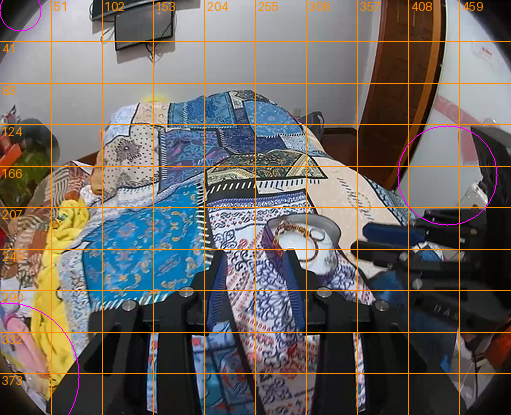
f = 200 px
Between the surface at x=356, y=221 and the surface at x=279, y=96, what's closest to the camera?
surface at x=356, y=221
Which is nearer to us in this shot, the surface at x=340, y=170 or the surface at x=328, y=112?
surface at x=340, y=170
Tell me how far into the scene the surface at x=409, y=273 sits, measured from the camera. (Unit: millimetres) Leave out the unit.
93
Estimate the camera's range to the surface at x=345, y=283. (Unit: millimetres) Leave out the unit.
211
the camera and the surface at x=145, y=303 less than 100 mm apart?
No
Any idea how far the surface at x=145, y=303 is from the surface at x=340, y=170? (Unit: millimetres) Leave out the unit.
436
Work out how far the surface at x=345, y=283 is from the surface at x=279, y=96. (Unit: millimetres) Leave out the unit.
1662
